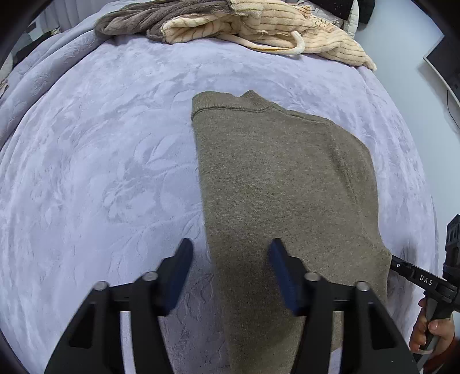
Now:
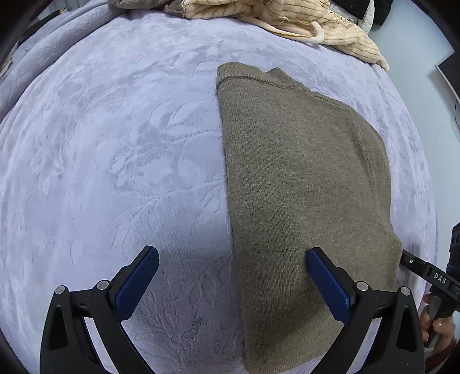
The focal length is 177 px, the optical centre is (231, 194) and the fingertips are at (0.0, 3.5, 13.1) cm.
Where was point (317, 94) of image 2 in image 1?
[293, 112]
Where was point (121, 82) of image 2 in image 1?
[107, 117]
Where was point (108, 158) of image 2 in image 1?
[100, 192]
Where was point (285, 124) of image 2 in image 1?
[254, 152]
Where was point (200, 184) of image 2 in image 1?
[180, 215]
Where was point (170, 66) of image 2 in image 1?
[150, 99]
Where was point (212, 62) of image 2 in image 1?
[188, 91]
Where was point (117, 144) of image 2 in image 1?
[107, 179]
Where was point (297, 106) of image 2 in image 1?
[270, 130]
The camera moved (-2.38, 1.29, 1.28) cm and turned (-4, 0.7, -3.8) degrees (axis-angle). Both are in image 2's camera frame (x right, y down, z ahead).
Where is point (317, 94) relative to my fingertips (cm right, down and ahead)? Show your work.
Same point in image 1: (293, 112)
Lens distortion: too large to triangulate
Depth: about 16.5 cm
Right of the camera: about 10.1 cm
Down from the camera: about -11.8 cm
From the fingertips = (right, down, depth) - fingertips = (10.1, -11.8, 16.5) - (0.0, 3.5, 13.1) = (10.1, -15.3, 3.4) cm
Is that point where the fingertips would close? no
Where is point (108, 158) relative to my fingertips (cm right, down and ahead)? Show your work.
Same point in image 1: (100, 192)
Lens distortion: too large to triangulate
Depth: about 13.8 cm
Right of the camera: about -11.8 cm
Down from the camera: about -3.5 cm
From the fingertips = (right, down, depth) - fingertips = (-11.8, -3.5, 13.8) - (0.0, 3.5, 13.1) = (-11.8, -7.0, 0.7) cm
Is that point where the fingertips would close? no
